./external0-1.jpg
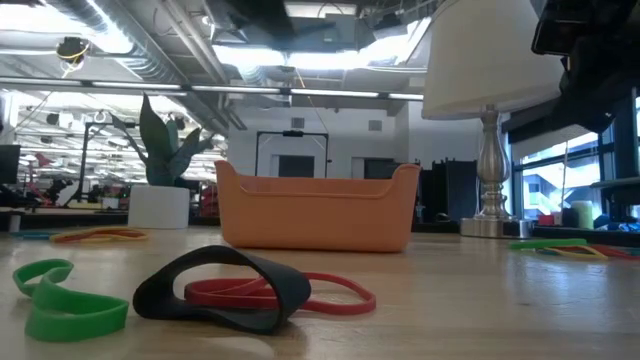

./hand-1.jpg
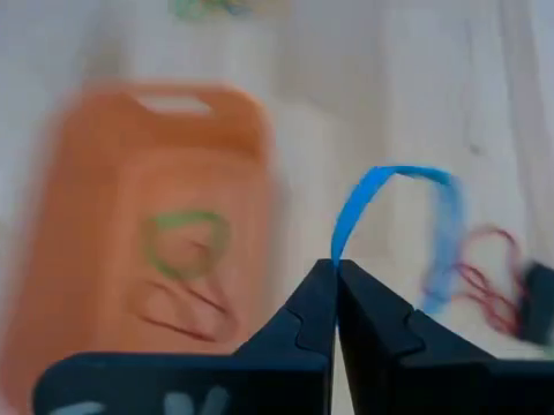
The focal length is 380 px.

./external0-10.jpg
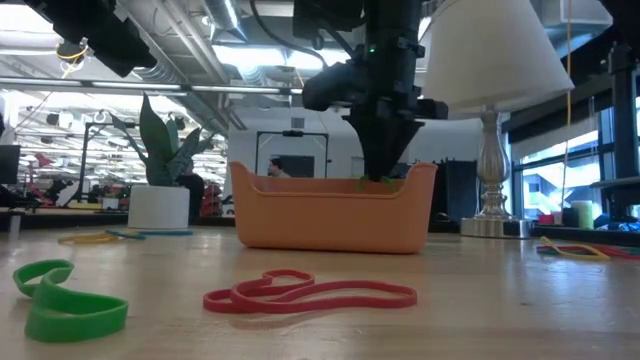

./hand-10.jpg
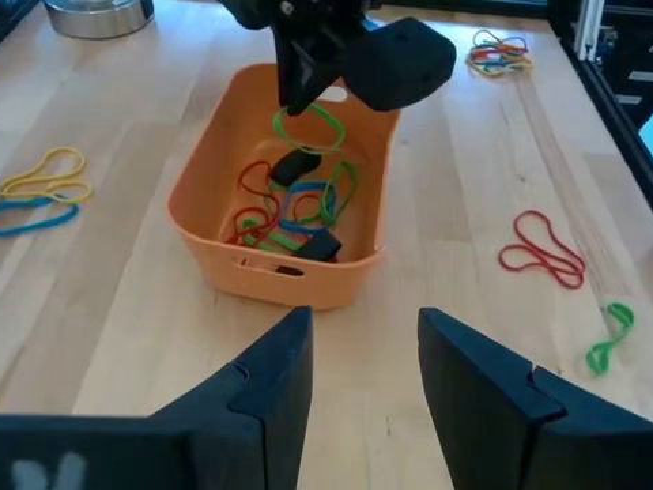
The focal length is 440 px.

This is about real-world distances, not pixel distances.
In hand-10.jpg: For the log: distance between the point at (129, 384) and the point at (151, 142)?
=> 243 mm
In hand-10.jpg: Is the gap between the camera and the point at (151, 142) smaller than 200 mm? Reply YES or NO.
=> NO
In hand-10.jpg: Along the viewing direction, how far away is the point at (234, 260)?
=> 277 mm
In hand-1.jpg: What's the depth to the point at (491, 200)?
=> 268 mm
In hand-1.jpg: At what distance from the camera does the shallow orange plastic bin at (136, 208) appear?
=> 302 mm
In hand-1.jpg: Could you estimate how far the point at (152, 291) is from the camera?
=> 282 mm
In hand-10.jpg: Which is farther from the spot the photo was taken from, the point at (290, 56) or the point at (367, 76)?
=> The point at (290, 56)
